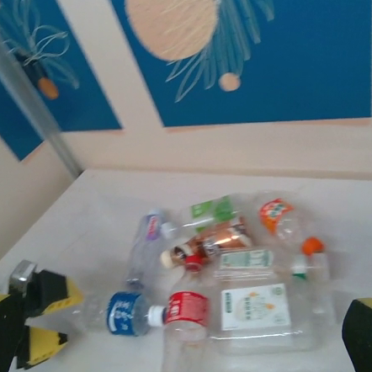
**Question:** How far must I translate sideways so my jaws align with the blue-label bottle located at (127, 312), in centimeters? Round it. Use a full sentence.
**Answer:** The side-to-side move that centers the gripper on the blue-label bottle located at (127, 312) is 8 centimeters left.

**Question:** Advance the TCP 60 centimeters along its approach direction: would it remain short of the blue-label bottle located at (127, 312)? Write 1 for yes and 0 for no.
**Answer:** 0

